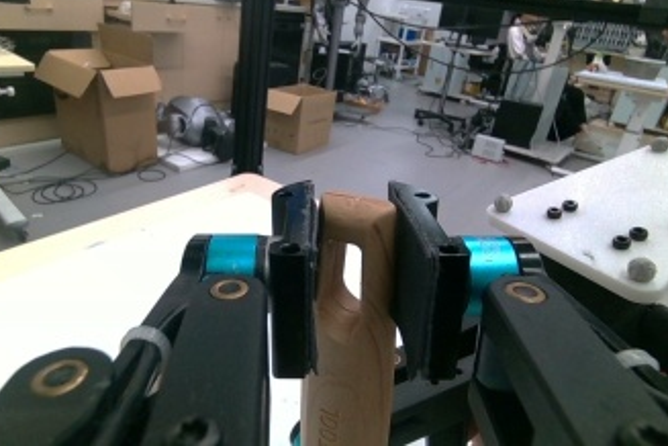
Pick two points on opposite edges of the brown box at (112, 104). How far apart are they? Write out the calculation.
Real span ~ 65.7 cm
Opposite edges: (90, 49), (136, 165)
Span in the image = sqrt((136 - 90)**2 + (165 - 49)**2) = 125 px
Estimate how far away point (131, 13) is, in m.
2.399
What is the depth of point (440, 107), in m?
3.739
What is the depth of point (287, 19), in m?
3.534
